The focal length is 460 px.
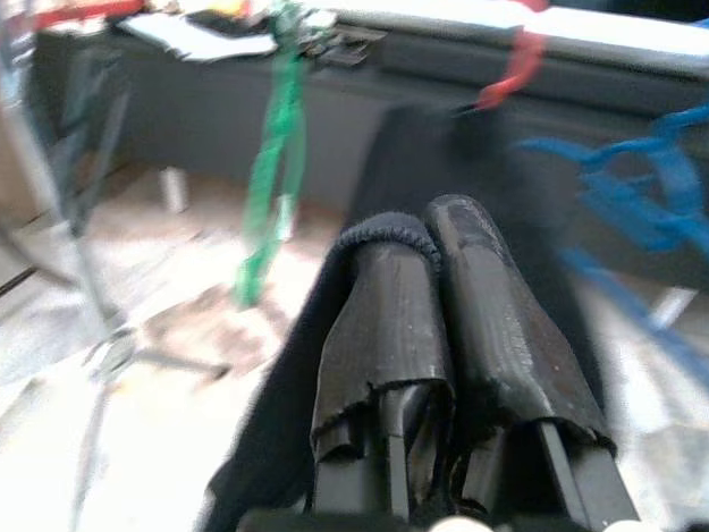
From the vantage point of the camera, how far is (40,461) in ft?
2.94

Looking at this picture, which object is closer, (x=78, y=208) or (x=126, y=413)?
(x=78, y=208)

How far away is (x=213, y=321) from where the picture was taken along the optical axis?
3.875 ft

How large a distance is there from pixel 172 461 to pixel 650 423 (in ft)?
3.28

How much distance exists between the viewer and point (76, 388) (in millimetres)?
1024

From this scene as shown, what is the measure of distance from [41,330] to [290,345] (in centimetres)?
131.9

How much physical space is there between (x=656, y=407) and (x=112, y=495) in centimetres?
113.6

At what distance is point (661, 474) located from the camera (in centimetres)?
91.2

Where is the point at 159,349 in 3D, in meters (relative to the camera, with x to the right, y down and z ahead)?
(-0.467, 0.201, 1.101)

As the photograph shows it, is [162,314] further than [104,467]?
Yes

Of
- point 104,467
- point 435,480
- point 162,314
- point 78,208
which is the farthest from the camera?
point 162,314

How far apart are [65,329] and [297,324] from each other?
1.29m

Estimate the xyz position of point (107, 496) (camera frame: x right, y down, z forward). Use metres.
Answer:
(-0.452, 0.421, 0.846)

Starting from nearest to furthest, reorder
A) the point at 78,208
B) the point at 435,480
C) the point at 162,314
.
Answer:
1. the point at 435,480
2. the point at 78,208
3. the point at 162,314

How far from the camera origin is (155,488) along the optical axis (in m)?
0.86

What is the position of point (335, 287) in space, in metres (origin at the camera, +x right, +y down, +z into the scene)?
(-0.003, 0.004, 0.080)

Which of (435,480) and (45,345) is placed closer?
(435,480)

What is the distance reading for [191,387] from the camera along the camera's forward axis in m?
1.02

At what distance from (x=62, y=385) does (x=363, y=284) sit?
3.909 ft

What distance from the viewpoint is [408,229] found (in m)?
0.08

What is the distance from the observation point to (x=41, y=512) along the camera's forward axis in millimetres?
827

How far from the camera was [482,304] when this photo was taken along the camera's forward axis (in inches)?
2.47

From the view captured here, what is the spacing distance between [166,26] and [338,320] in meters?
1.40
